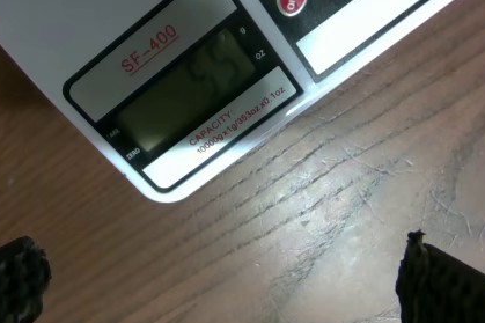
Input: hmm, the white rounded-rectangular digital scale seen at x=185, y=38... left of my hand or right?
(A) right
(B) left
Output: B
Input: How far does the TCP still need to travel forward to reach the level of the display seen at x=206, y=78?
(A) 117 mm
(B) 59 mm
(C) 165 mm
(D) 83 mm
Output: B
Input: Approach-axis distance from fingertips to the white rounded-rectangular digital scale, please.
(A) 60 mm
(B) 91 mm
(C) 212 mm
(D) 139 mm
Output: A
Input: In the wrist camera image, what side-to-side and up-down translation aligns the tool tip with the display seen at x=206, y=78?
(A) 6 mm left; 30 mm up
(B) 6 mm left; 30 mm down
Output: A
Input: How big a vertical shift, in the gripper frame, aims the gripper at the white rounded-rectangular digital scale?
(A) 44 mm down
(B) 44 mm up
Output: B
